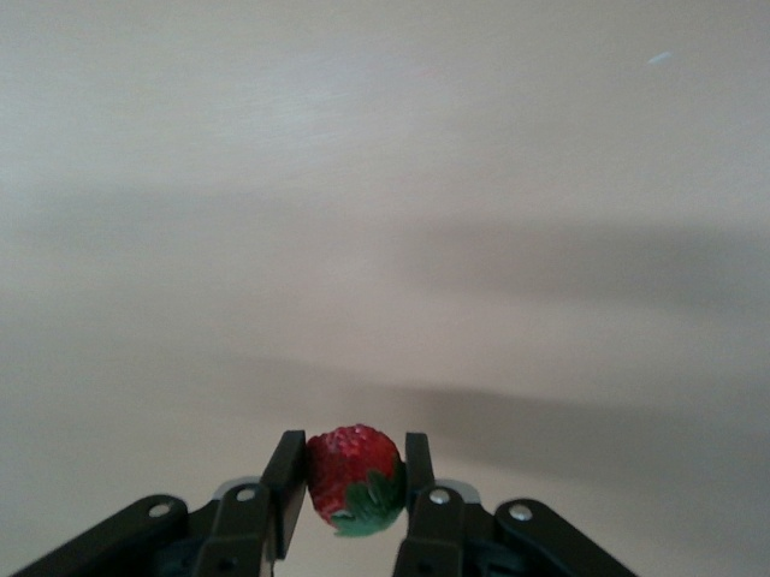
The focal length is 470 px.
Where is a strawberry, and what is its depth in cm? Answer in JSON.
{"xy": [353, 476], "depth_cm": 13.7}
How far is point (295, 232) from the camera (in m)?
0.211
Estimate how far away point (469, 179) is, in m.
0.191
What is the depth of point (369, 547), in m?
0.241
